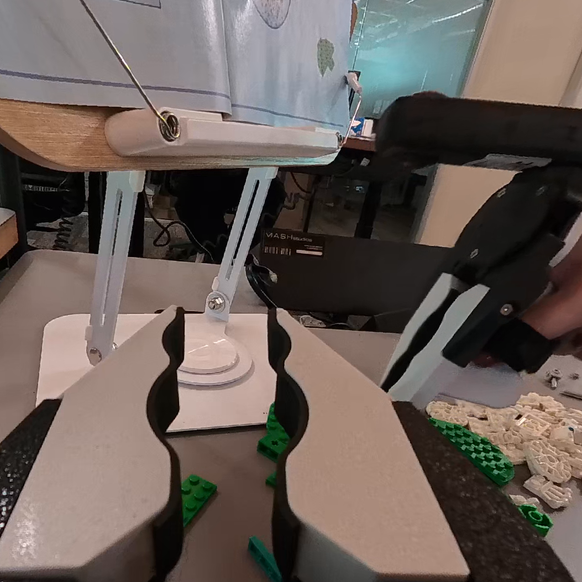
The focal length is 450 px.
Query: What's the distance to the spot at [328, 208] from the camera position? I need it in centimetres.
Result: 425.0 cm.
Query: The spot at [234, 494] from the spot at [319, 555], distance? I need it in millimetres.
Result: 172 mm.
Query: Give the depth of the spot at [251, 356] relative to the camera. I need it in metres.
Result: 0.359 m.
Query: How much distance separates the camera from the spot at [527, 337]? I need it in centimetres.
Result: 24.9 cm.
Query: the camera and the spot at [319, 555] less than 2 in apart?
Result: No.
